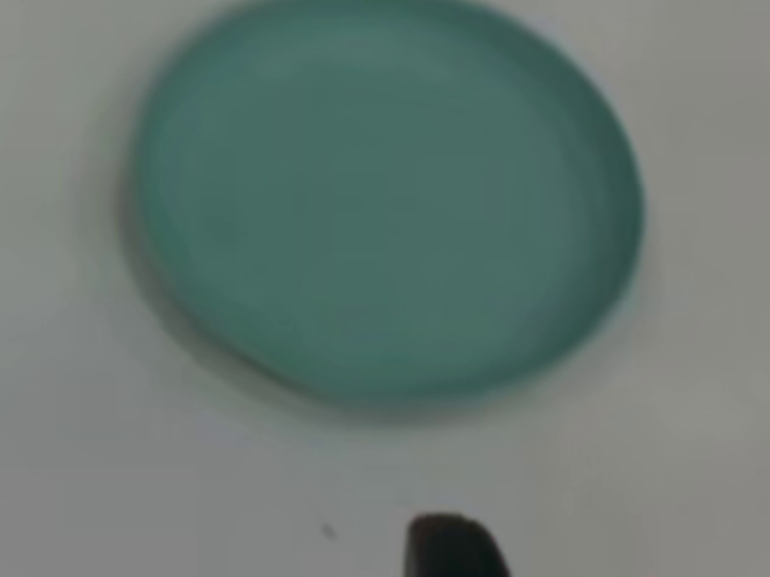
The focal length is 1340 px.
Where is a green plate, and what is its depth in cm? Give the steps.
Position in the image: (387, 196)
Edges: (134, 194), (641, 194)
Span in pixels = 641 − 134 = 507 px
Real span ≈ 19.6 cm
Distance from the camera = focal length × real span ÷ span in pixels = 1340 × 19.6 ÷ 507 = 51.8 cm
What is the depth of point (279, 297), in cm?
49.5
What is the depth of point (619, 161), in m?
0.529
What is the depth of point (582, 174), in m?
0.531
